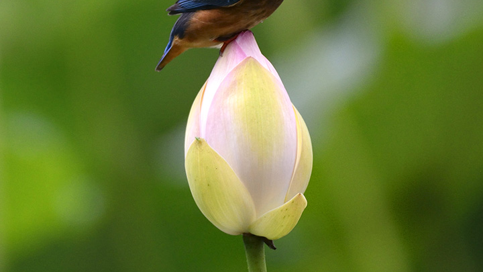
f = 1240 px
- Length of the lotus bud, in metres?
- 0.118 metres
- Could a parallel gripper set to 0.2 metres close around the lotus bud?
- Yep
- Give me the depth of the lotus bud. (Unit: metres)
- 0.731 metres
